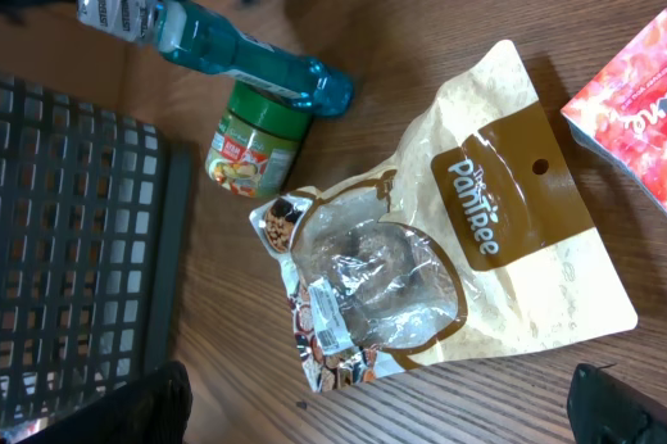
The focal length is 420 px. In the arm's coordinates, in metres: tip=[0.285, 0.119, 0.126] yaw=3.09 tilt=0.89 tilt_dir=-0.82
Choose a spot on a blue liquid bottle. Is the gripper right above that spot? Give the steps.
Blue liquid bottle: pixel (194, 36)
Where the gripper would land: (566, 337)
Offset right in the image: about -0.162 m
Offset up in the image: about 0.165 m
Image right, in the arm's axes = (cos(yaw), sin(yaw)) = (cos(3.09), sin(3.09)) = (-0.999, 0.052)
Image up, in the arm's axes = (-sin(yaw), cos(yaw)) = (-0.052, -0.999)
Move = offset right * image right + offset up * image up = -0.162 * (-0.999, 0.052) + 0.165 * (-0.052, -0.999) = (0.153, -0.173) m
Target = tip + move = (0.285, 0.119) + (0.153, -0.173) = (0.438, -0.054) m
Distance to move = sqrt(0.153^2 + (-0.173)^2) = 0.231 m
Lined up (within 0.02 m)? 0.231 >= 0.02, so no
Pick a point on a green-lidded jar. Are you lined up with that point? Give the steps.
Green-lidded jar: pixel (262, 127)
Where the gripper would land: (566, 337)
Offset right in the image: about -0.206 m
Offset up in the image: about 0.144 m
Image right, in the arm's axes = (cos(yaw), sin(yaw)) = (cos(3.09), sin(3.09)) = (-0.999, 0.052)
Image up, in the arm's axes = (-sin(yaw), cos(yaw)) = (-0.052, -0.999)
Move = offset right * image right + offset up * image up = -0.206 * (-0.999, 0.052) + 0.144 * (-0.052, -0.999) = (0.198, -0.155) m
Target = tip + move = (0.285, 0.119) + (0.198, -0.155) = (0.483, -0.036) m
Distance to move = sqrt(0.198^2 + (-0.155)^2) = 0.251 m
Lined up (within 0.02 m)? 0.251 >= 0.02, so no
